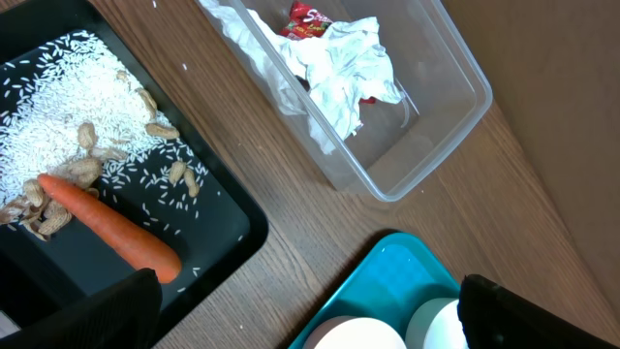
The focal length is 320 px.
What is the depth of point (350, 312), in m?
0.357
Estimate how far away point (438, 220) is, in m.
0.417
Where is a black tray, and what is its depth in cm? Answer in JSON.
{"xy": [54, 271], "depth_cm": 26.3}
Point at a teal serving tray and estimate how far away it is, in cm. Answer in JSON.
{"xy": [399, 277], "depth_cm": 38.6}
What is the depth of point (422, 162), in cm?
29.8
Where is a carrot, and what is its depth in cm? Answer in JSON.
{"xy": [140, 248], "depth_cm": 26.4}
